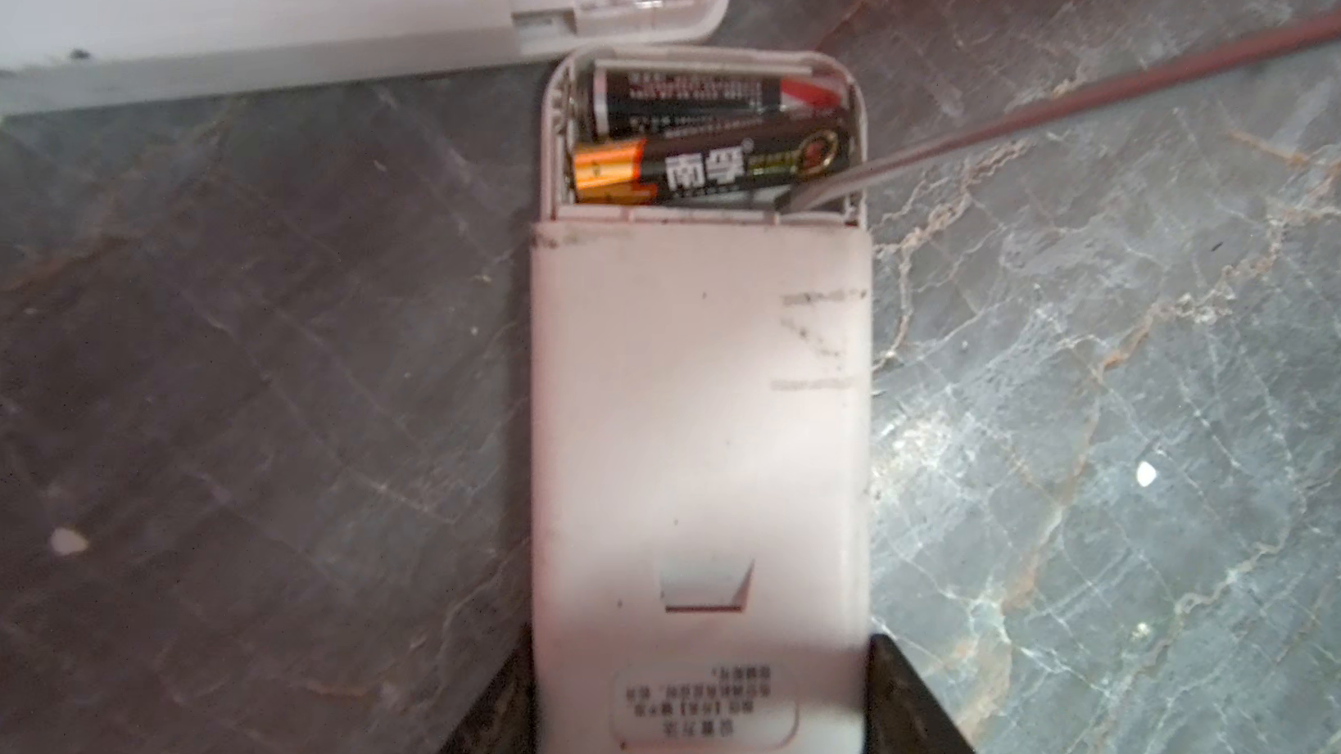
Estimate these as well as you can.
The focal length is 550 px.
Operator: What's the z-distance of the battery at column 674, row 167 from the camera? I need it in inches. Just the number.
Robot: 3.4
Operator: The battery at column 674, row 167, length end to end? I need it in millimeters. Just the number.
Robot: 45
